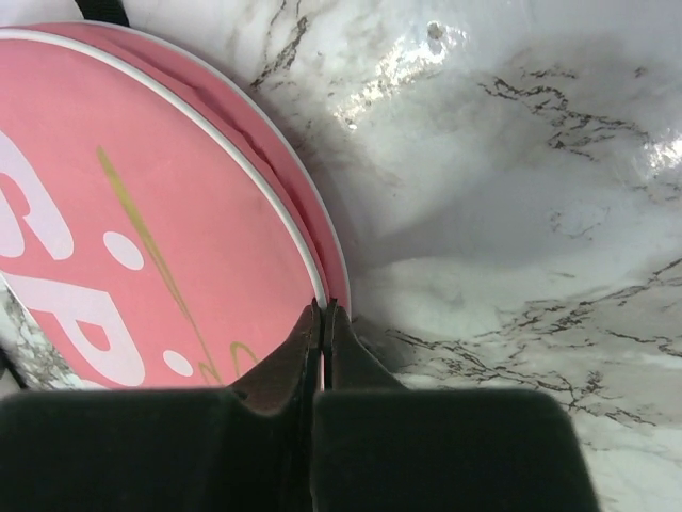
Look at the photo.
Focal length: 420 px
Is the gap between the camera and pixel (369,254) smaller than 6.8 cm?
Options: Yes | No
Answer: No
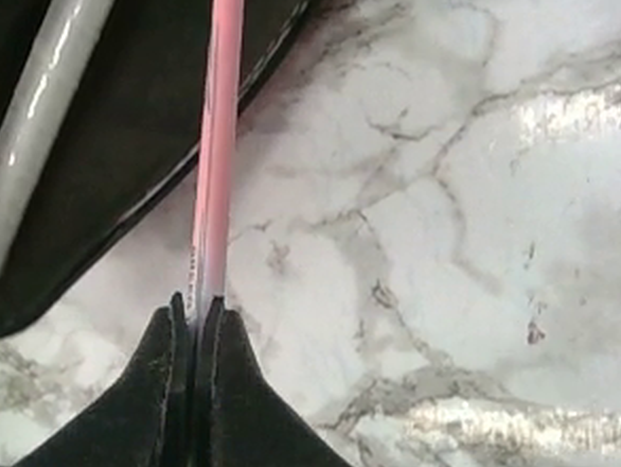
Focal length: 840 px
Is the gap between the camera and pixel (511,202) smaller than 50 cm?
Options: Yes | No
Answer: Yes
